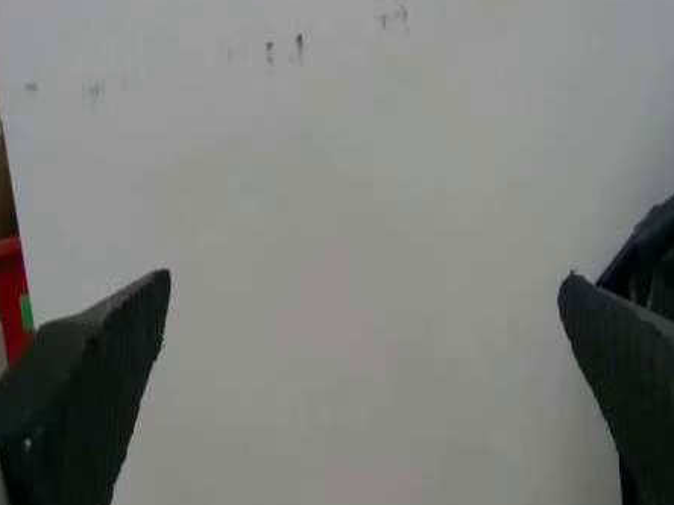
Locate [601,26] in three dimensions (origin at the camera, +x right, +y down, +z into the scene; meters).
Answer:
(0.245, -0.156, 0.470)

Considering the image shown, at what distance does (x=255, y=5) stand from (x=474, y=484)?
42.5 centimetres

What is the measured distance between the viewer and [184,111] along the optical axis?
19.91 inches

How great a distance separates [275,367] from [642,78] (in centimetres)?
40.9

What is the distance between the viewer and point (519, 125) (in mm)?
481

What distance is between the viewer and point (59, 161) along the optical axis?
20.38 inches

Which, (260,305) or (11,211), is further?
(11,211)

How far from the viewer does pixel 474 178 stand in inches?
19.16

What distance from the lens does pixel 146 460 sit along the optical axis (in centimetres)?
52.8

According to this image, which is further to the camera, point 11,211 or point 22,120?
point 11,211

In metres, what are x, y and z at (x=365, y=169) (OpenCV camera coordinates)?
(0.028, -0.061, 0.495)

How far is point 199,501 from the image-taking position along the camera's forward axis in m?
0.527

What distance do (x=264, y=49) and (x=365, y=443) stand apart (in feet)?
1.042

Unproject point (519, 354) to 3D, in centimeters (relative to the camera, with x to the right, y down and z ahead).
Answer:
(18.2, 7.6, 49.2)

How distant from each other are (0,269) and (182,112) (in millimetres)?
376

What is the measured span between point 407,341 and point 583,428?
7.29 inches

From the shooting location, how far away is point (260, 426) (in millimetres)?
517

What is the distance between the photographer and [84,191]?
51.8 centimetres

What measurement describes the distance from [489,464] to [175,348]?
0.340 meters

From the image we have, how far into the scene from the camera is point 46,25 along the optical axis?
0.511 meters
